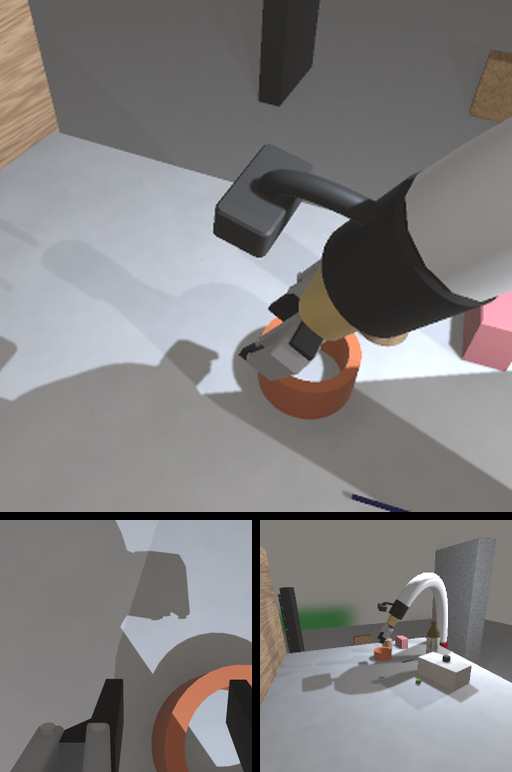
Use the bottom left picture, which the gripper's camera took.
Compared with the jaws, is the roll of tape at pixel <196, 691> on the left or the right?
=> right
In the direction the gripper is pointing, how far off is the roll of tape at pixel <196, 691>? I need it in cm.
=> 6.7 cm
